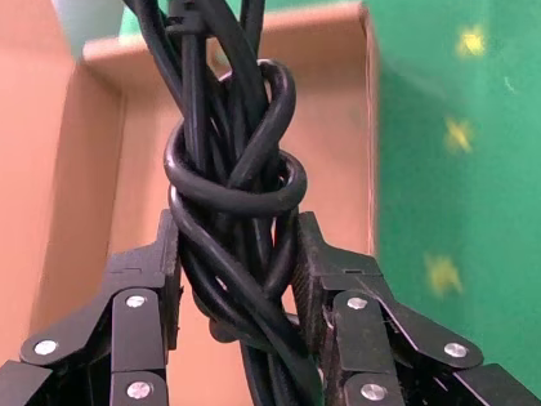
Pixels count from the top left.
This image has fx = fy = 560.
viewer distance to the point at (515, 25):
30.5 centimeters
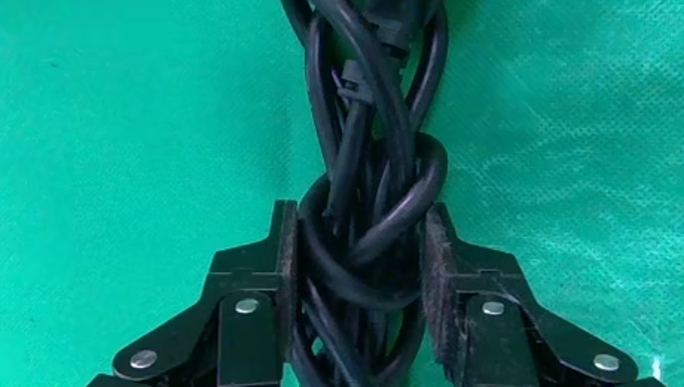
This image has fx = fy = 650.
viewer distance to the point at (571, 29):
16.1 centimeters
